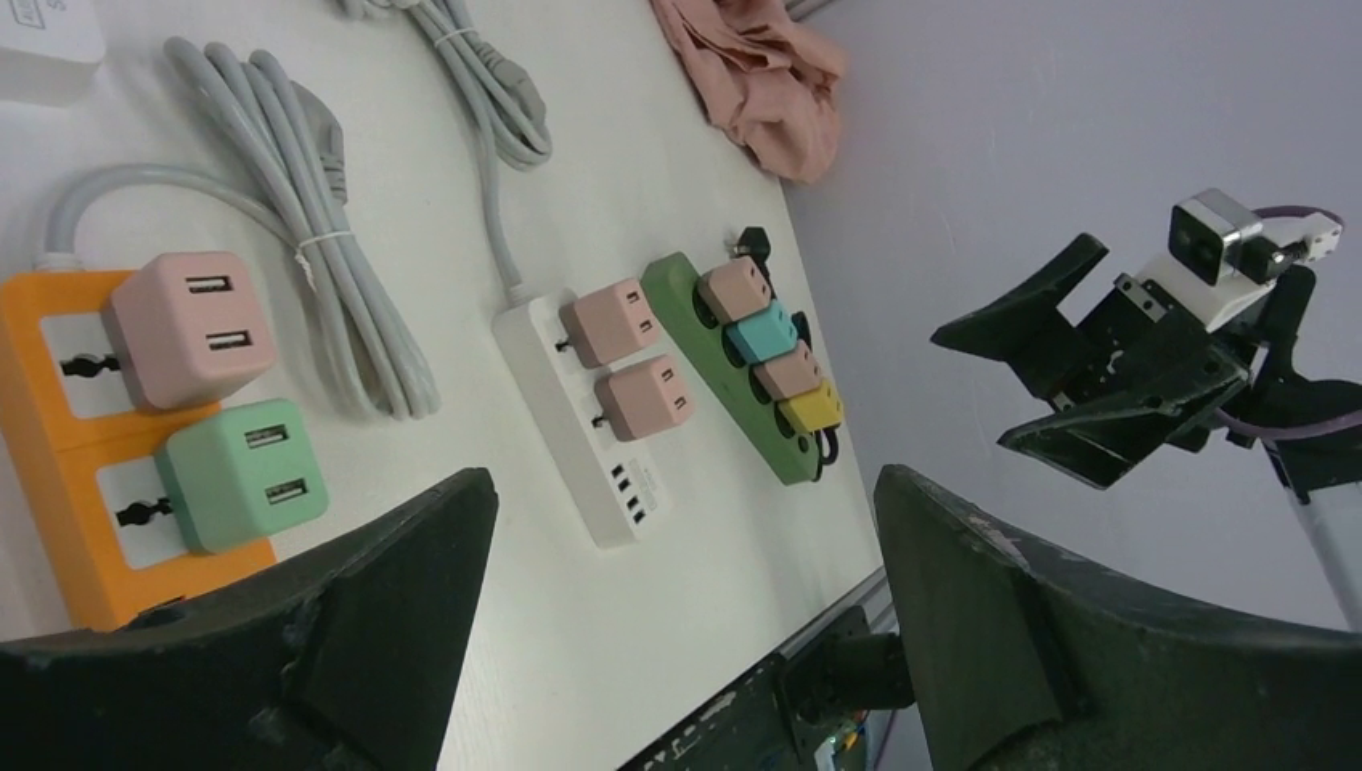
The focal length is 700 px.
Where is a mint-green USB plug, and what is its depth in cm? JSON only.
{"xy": [238, 469], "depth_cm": 20.0}
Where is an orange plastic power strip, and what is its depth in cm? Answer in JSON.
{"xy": [63, 445], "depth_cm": 20.2}
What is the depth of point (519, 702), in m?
0.35
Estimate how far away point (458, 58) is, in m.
0.42
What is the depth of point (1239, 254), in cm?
38.2
